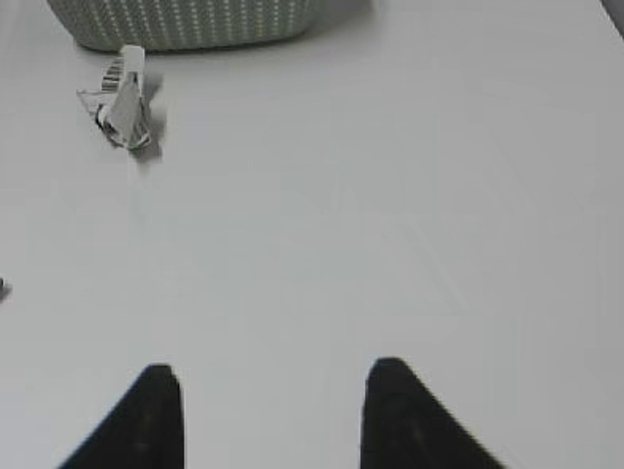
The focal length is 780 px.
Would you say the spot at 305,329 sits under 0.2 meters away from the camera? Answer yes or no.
no
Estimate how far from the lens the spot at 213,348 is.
374 millimeters
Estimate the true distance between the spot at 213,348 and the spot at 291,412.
51 millimeters
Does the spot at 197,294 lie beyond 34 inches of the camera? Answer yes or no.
no
